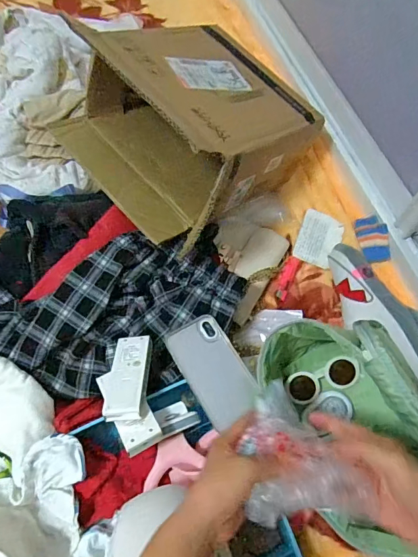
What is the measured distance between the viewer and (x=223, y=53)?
710mm

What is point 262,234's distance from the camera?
0.724 m

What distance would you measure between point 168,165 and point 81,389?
39.3 cm

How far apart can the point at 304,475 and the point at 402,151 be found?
1.791 feet

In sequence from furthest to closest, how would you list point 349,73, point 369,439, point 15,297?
point 349,73 → point 15,297 → point 369,439

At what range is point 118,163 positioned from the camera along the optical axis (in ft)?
2.168

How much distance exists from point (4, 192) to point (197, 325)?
1.250 ft

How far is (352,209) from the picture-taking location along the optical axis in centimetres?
76.3

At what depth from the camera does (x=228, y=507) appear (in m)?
0.353

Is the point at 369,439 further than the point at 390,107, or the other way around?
the point at 390,107

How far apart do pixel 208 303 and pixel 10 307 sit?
11.30 inches

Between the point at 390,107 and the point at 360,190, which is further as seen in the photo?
the point at 360,190

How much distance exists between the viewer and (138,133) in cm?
72.6

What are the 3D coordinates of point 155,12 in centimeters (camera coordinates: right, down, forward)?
(-13.5, -67.0, 104.1)

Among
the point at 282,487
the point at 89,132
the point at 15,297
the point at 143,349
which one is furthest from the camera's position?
the point at 89,132

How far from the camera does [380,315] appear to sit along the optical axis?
2.035 feet

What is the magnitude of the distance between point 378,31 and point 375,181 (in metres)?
0.237

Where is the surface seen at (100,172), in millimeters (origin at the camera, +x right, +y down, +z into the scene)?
(-165, -161, 628)

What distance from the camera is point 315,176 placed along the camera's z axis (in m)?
0.809

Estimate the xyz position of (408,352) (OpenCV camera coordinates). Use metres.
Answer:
(0.290, 0.108, 0.602)

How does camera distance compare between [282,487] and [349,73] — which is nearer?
[282,487]

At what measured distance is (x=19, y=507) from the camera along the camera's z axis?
49.2cm

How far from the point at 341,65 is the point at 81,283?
60.7cm
